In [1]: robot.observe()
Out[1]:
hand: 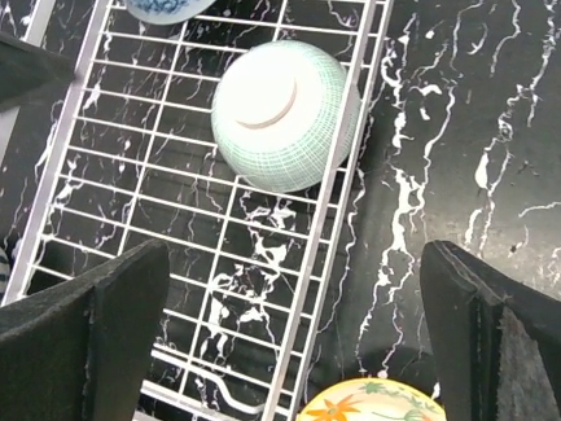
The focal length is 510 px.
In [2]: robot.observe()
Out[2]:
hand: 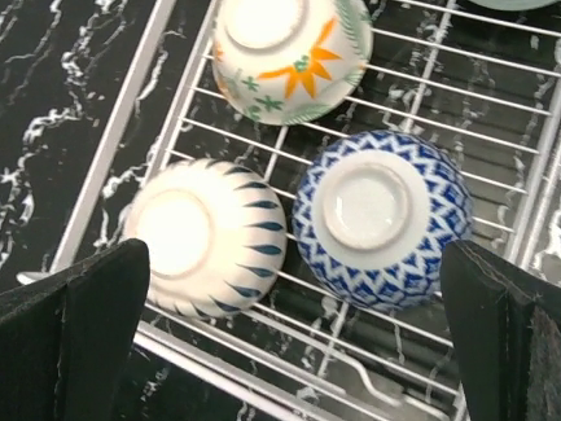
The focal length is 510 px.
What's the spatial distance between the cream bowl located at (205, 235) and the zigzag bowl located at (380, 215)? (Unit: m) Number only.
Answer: 0.107
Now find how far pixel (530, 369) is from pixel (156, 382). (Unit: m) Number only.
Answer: 0.374
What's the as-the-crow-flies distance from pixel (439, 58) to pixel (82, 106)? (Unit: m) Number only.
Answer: 0.321
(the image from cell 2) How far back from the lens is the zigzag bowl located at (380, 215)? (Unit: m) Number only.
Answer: 0.276
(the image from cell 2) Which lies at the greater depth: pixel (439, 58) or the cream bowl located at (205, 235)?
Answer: pixel (439, 58)
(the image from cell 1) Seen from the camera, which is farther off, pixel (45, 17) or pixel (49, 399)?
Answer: pixel (45, 17)
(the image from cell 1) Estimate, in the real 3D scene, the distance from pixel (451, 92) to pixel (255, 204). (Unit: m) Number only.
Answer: 0.181
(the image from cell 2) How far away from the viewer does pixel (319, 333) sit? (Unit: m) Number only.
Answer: 0.373
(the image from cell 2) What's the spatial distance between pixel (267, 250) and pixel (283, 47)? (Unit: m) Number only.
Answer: 0.128
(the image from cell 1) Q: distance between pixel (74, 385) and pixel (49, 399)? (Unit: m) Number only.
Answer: 0.009
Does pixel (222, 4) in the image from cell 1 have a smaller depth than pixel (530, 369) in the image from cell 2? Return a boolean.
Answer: False
